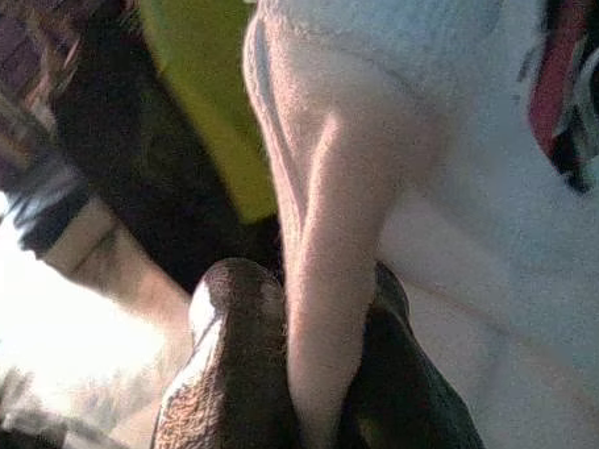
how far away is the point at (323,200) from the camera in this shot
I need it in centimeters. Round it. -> About 6 cm.
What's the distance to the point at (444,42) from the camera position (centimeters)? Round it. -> About 6 cm.
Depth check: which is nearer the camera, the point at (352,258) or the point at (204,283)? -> The point at (352,258).
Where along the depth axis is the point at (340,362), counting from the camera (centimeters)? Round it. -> About 6 cm.
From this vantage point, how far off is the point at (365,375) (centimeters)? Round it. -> About 6 cm.
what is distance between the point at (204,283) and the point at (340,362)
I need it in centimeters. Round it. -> About 3 cm.
